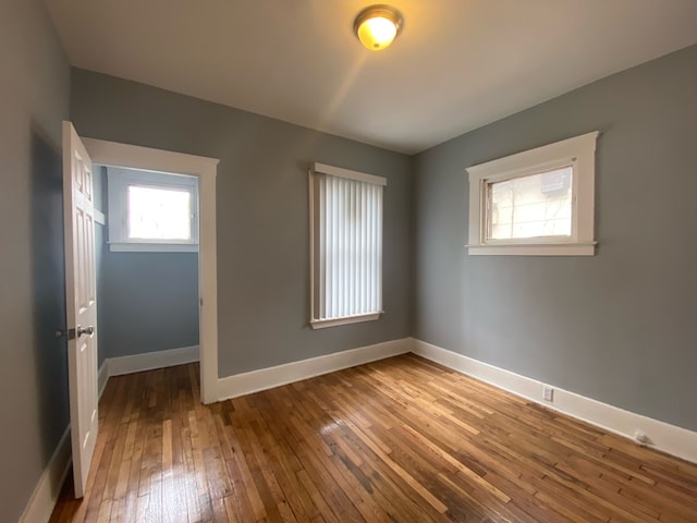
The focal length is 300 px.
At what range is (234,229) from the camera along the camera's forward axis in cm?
270

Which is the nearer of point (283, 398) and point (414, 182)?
point (283, 398)

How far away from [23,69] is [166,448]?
88.7 inches

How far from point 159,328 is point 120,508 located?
2.23 m

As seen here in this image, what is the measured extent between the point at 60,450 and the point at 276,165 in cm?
255

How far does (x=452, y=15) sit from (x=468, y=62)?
480mm

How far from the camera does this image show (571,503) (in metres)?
1.58

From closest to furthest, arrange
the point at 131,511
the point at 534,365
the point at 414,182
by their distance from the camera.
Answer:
the point at 131,511, the point at 534,365, the point at 414,182

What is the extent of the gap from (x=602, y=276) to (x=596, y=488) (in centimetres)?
141

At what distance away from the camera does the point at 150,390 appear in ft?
9.39

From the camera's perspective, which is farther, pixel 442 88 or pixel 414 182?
pixel 414 182

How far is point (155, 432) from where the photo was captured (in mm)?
2197

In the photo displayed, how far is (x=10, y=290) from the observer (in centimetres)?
123

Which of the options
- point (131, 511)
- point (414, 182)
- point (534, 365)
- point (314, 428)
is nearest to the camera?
point (131, 511)

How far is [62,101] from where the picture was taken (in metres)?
1.92

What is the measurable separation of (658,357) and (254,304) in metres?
3.13

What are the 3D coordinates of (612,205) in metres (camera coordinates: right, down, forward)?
(1.97, -0.42, 2.21)

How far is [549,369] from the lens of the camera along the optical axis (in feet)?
8.43

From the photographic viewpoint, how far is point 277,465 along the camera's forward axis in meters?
1.85

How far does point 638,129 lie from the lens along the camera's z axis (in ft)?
6.83

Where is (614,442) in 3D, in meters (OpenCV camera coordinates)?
(1.87, 1.27, 2.08)

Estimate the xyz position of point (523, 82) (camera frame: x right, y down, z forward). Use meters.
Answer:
(1.35, -1.38, 2.28)

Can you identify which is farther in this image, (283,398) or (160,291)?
(160,291)
